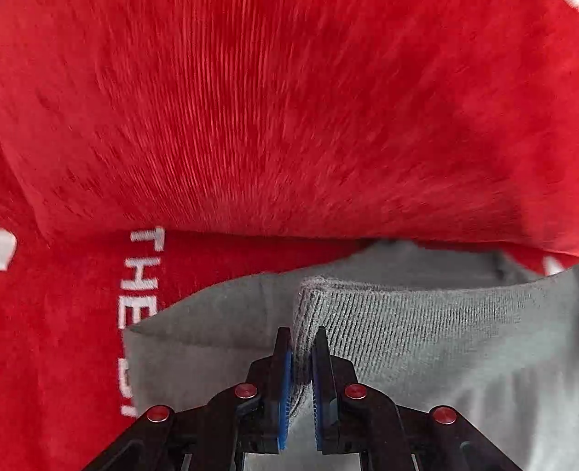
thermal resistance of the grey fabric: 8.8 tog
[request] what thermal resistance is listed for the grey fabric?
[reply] The grey fabric is listed at 8.8 tog.
[request] Which lies at a shorter distance from the camera: the small grey knitted garment near x=460, y=330 or the red plush cloth near x=300, y=85?
[reply] Checking the small grey knitted garment near x=460, y=330 against the red plush cloth near x=300, y=85, the one with less depth is the red plush cloth.
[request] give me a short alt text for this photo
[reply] A black gripper holding the edge of a grey knitted fabric in front of red plush material.
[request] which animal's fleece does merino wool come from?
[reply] merino sheep
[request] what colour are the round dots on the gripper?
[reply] The round dots on the gripper are red.
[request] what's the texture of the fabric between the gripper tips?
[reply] fine ribbed knit
[request] distance from the red plush cloth near x=300, y=85 to the spot at pixel x=511, y=86? Round it.
[reply] The estimated distance from the spot at pixel x=511, y=86 to the red plush cloth near x=300, y=85 is 9 cm.
